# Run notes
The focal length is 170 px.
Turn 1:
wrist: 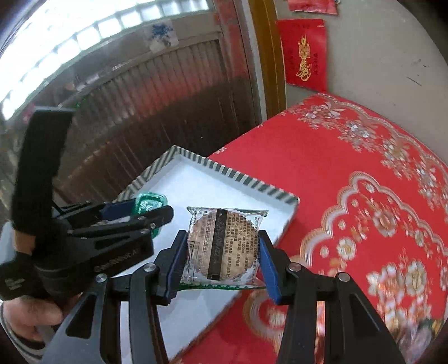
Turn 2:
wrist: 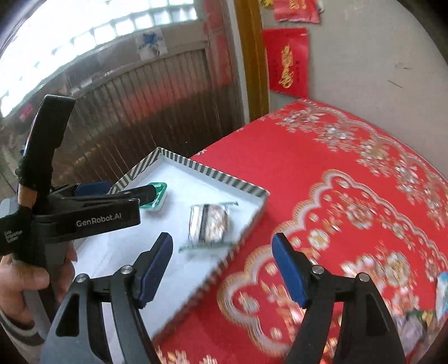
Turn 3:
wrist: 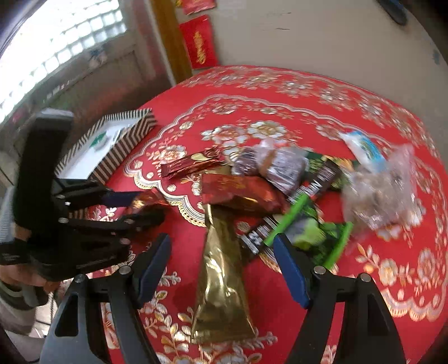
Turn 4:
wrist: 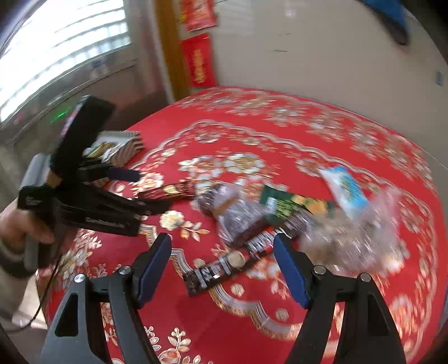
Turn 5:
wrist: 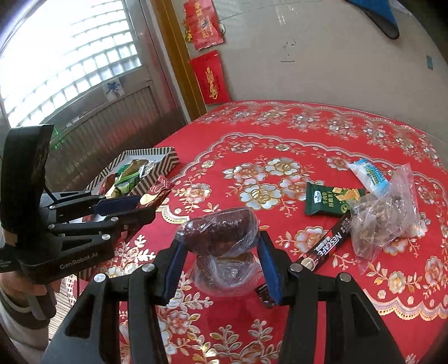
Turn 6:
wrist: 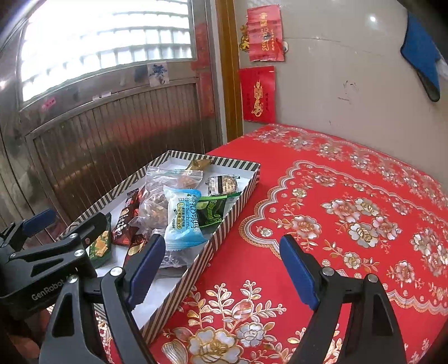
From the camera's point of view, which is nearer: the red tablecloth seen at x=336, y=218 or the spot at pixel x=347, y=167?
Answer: the red tablecloth seen at x=336, y=218
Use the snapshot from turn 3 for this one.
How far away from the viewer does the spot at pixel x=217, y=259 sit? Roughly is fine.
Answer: about 5 inches
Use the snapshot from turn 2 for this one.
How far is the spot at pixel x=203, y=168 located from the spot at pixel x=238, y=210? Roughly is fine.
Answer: about 3 inches
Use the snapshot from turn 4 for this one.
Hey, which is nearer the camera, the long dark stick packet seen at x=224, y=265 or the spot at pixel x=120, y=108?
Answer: the long dark stick packet seen at x=224, y=265
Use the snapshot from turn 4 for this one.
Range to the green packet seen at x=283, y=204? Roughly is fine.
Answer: about 7 inches
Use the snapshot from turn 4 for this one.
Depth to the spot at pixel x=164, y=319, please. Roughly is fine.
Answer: about 5 inches
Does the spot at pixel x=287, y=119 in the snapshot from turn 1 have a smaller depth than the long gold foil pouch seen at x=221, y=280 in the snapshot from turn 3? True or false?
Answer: false
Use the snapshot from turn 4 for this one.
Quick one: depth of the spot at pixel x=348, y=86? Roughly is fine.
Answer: about 14 inches
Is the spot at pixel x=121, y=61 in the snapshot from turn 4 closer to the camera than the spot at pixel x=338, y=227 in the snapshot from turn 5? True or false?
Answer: false
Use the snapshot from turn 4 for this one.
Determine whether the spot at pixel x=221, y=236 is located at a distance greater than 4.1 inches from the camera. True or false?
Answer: true
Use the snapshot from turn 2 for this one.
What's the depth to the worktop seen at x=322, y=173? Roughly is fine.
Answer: about 10 inches
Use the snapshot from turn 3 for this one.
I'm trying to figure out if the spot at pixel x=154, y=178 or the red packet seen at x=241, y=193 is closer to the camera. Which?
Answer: the red packet seen at x=241, y=193
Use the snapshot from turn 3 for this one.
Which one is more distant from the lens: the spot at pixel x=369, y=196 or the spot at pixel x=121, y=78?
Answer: the spot at pixel x=121, y=78
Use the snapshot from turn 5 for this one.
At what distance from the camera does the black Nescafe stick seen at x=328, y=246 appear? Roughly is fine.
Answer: about 6 inches
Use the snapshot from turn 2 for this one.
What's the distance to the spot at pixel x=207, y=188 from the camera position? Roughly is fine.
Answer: about 10 inches
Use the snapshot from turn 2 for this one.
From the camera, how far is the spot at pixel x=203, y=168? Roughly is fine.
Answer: about 10 inches
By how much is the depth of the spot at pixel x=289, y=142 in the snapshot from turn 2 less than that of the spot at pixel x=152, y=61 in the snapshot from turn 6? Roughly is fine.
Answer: 4 inches
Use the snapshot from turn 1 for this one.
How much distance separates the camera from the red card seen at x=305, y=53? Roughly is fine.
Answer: about 15 inches
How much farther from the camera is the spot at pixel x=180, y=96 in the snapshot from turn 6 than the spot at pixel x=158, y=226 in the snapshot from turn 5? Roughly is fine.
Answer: 12 inches
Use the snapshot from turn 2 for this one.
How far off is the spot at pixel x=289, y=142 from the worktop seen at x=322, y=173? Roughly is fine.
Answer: about 4 inches
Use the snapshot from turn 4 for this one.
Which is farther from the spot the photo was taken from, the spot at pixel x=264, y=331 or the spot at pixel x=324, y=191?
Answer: the spot at pixel x=324, y=191
